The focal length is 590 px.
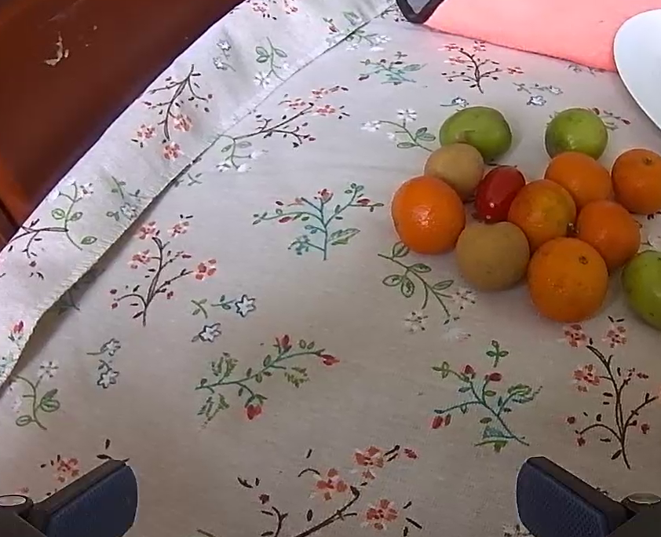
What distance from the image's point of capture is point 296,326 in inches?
9.30

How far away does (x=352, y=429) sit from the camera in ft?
0.677

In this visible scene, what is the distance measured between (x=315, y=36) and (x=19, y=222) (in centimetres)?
22.3

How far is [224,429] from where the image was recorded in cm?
21.1

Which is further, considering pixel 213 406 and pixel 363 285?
pixel 363 285

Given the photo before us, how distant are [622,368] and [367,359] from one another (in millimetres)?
102

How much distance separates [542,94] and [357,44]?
0.130 m

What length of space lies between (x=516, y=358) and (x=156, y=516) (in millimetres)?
147

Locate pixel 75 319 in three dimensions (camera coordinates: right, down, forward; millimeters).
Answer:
(-119, 22, 256)

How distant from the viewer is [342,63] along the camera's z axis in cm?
36.3

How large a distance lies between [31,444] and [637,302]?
0.833 feet

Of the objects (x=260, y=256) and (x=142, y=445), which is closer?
(x=142, y=445)

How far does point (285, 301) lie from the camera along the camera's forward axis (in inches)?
9.66

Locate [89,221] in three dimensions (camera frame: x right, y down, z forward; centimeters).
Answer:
(-11.5, -2.4, 26.6)

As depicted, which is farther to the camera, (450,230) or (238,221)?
(238,221)

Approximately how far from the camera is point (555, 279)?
21.0cm

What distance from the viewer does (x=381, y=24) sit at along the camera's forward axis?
398 mm

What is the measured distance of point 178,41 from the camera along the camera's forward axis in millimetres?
333

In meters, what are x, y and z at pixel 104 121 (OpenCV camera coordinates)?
(-0.127, -0.085, 0.308)

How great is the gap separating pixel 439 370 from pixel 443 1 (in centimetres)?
25.2

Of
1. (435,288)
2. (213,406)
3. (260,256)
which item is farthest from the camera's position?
(260,256)

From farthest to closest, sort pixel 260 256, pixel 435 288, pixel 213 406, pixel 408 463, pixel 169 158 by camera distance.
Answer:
pixel 169 158, pixel 260 256, pixel 435 288, pixel 213 406, pixel 408 463

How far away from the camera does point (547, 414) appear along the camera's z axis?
0.199 metres
